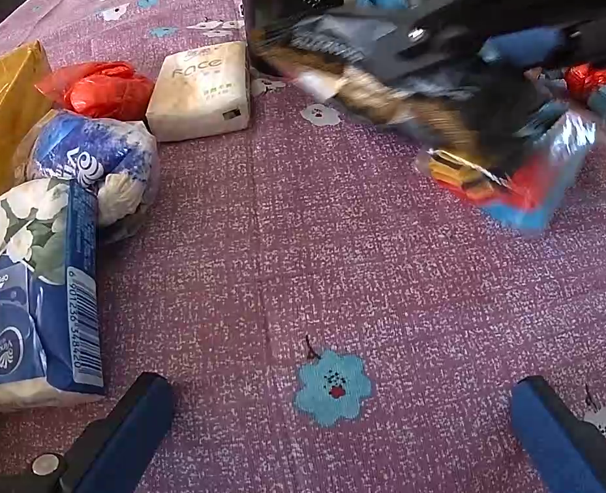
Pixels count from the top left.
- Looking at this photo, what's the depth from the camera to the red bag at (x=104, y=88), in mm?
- Approx. 165 millimeters.
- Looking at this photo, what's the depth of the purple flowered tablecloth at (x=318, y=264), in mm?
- Approx. 137 millimeters.
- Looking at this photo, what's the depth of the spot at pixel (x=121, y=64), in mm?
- Approx. 185 millimeters.
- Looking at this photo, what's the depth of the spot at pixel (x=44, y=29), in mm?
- Approx. 346 millimeters.
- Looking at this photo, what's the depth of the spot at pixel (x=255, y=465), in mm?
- Approx. 100 millimeters.
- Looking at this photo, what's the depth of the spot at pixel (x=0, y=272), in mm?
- Approx. 105 millimeters.
